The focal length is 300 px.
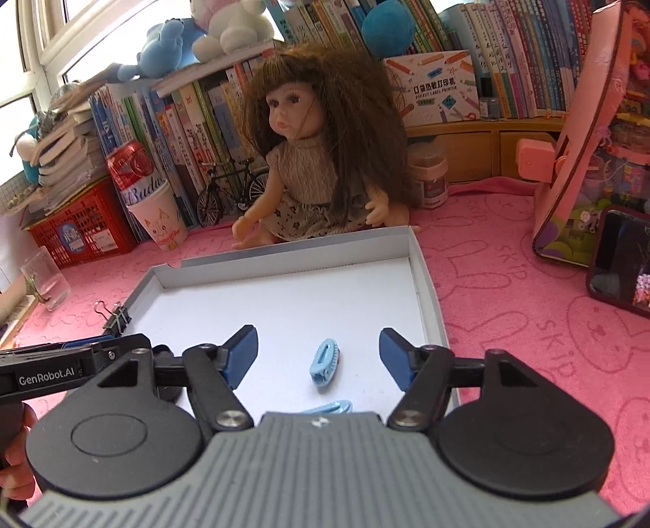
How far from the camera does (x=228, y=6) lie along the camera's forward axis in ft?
1.133

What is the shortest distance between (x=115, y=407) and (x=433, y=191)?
1.176 feet

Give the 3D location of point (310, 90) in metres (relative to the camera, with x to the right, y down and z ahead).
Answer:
(-0.011, -0.166, 0.268)

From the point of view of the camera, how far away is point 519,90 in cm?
30.4

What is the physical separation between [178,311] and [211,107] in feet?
1.033

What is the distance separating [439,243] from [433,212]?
0.212 feet

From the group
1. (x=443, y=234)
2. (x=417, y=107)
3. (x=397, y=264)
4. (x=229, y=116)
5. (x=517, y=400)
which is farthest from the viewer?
(x=229, y=116)

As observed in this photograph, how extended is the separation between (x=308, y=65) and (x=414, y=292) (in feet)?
0.755

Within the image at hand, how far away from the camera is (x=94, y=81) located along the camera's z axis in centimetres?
35.7

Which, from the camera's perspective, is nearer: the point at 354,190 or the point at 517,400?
the point at 517,400

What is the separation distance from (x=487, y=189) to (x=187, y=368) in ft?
1.310

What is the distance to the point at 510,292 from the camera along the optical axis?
8.55 inches

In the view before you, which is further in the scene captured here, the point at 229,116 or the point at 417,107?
the point at 229,116

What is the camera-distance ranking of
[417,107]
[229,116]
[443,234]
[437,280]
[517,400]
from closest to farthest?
[517,400] < [437,280] < [443,234] < [417,107] < [229,116]

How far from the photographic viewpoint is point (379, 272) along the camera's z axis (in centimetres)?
27.7

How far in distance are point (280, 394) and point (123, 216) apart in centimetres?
48.2

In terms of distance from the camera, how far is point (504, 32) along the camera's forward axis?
264 mm

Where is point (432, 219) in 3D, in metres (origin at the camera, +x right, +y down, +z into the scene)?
(0.130, -0.046, 0.335)

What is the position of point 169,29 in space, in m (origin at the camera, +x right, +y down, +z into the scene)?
(-0.239, -0.361, 0.330)

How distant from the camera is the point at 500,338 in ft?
0.614

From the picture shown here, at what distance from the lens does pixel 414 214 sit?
1.152ft

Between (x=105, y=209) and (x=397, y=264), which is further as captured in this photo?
(x=105, y=209)

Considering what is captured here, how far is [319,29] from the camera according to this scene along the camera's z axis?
0.348 meters
